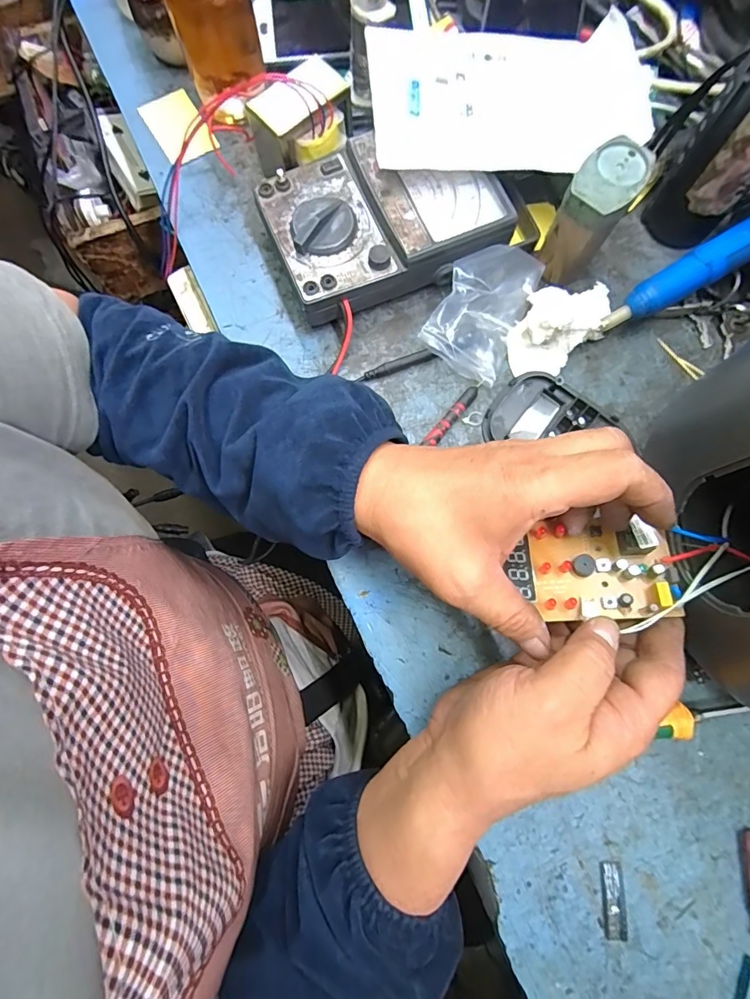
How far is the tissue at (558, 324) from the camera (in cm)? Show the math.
Edge pixels: (599, 282), (518, 376)
Physical size ~ 9.2 cm
Size in the image = sqrt((599 - 518)**2 + (376 - 282)**2) = 124 px
Focal length ~ 460 px
Distance = focal length * physical size / size in the image = 460 * 9.2 / 124 = 34.1 cm
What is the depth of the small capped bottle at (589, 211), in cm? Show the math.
Edge pixels: (648, 147), (543, 278)
Physical size ~ 12.1 cm
Size in the image = sqrt((648 - 543)**2 + (278 - 147)**2) = 168 px
Distance = focal length * physical size / size in the image = 460 * 12.1 / 168 = 33.1 cm
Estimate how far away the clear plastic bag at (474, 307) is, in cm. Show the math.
Edge pixels: (519, 247), (457, 373)
Physical size ~ 10.3 cm
Size in the image = sqrt((519 - 457)**2 + (373 - 247)**2) = 140 px
Distance = focal length * physical size / size in the image = 460 * 10.3 / 140 = 33.8 cm
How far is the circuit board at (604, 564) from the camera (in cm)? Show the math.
Edge pixels: (508, 578), (671, 567)
Physical size ~ 9.4 cm
Size in the image = sqrt((671 - 508)**2 + (578 - 567)**2) = 163 px
Distance = focal length * physical size / size in the image = 460 * 9.4 / 163 = 26.5 cm
